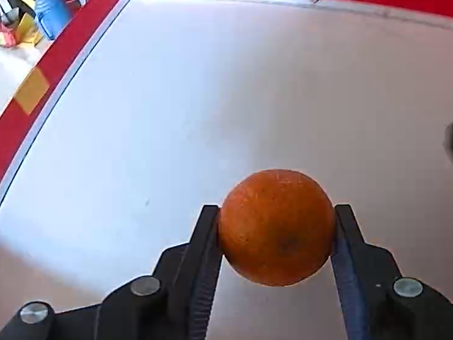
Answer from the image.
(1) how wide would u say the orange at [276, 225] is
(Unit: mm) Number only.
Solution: 33
